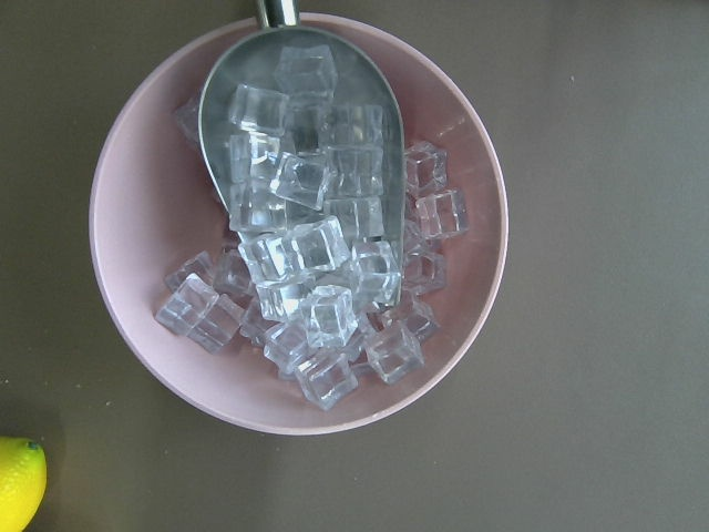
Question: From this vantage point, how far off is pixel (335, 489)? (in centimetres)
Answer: 35.0cm

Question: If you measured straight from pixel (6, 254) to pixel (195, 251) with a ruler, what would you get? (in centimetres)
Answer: 14.6cm

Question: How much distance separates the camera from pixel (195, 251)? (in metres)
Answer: 0.316m

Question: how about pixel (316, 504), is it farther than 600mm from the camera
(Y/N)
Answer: N

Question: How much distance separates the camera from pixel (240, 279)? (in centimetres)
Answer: 28.7cm

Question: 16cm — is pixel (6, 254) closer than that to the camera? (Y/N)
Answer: N

